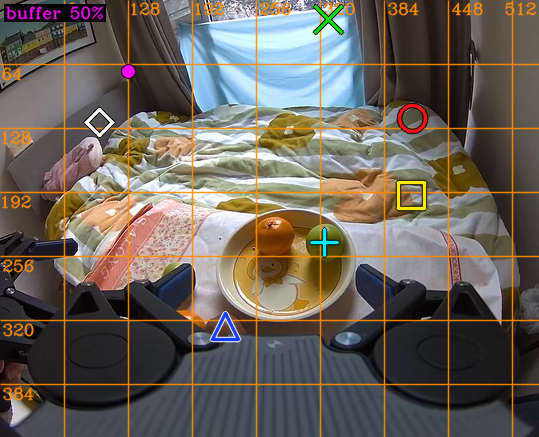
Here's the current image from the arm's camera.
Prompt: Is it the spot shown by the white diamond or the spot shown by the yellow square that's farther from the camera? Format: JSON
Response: {"value": "spot shown by the white diamond"}

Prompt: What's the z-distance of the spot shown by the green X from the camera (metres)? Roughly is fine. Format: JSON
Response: {"value_m": 1.10}

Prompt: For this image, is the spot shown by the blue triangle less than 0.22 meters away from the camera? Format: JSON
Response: {"value": false}

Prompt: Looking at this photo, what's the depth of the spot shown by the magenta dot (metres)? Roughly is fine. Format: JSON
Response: {"value_m": 1.42}

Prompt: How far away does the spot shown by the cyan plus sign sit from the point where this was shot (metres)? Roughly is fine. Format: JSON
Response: {"value_m": 0.34}

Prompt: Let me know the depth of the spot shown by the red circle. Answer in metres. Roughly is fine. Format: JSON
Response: {"value_m": 0.93}

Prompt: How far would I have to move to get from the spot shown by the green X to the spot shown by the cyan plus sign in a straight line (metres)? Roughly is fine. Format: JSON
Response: {"value_m": 1.38}

